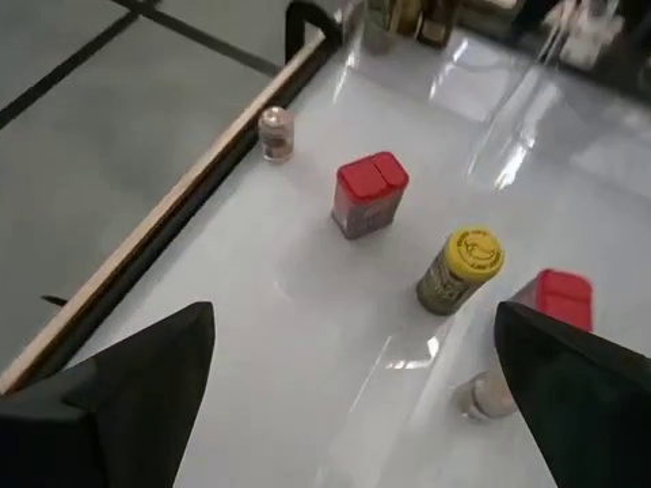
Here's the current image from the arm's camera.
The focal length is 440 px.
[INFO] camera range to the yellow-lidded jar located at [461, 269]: 14.8 in.
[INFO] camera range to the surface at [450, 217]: 20.5 in.
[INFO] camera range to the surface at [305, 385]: 16.7 in.
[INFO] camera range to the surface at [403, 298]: 18.5 in.
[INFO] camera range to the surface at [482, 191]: 21.2 in.
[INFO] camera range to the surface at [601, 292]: 19.1 in.
